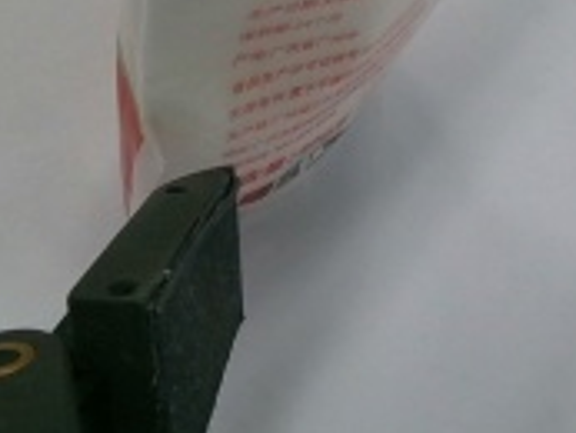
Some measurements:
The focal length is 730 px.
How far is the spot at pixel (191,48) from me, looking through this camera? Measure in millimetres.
107 millimetres
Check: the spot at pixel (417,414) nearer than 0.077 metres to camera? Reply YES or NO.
NO
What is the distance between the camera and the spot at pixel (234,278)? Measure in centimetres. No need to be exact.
11 centimetres
